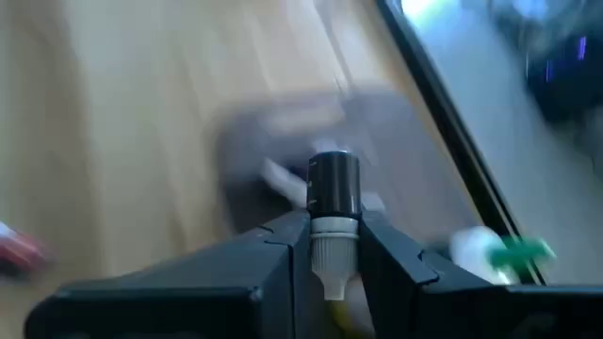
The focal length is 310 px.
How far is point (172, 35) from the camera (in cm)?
25.7
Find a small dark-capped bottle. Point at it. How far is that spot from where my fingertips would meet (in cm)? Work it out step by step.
Where the fingertips would meet: at (336, 220), depth: about 10.9 cm
Small dark-capped bottle: at (334, 212), depth: about 9.5 cm
Ahead = object depth - fingertip depth = 9.5 - 10.9 = -1.4 cm
Right of the fingertips: about -0.2 cm
Down from the fingertips: about -0.5 cm
Distance = sqrt(ahead^2 + right^2 + down^2) = sqrt((-1.4)^2 + (-0.2)^2 + (-0.5)^2) = 1.5 cm
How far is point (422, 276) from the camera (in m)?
0.06
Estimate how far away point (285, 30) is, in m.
0.32
